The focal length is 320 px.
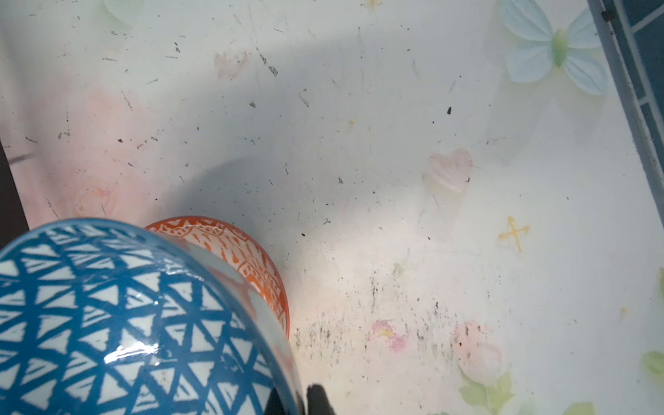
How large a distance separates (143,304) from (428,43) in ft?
0.92

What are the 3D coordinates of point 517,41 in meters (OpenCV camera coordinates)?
(0.153, -0.131, 0.300)

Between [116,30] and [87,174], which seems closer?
[87,174]

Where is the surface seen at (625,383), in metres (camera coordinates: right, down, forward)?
(0.216, 0.123, 0.266)

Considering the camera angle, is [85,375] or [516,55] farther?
[516,55]

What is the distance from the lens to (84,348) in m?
0.12

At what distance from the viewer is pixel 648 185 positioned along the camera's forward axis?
29.5cm

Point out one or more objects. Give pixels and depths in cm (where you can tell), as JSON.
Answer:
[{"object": "blue-lattice bowl", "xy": [104, 353], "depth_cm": 12.0}, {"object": "orange-patterned bowl", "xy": [248, 254]}]

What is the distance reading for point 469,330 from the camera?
10.08 inches

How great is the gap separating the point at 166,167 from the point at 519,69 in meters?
0.30

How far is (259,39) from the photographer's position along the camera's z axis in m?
0.27

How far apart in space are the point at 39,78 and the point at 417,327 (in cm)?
35.0

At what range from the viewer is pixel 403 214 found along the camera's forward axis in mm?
263

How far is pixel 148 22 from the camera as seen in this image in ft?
0.85

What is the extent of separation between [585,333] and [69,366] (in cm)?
33.1

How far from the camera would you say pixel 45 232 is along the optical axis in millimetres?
81

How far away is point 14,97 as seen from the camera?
23.4cm

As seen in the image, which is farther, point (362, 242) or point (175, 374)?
point (362, 242)
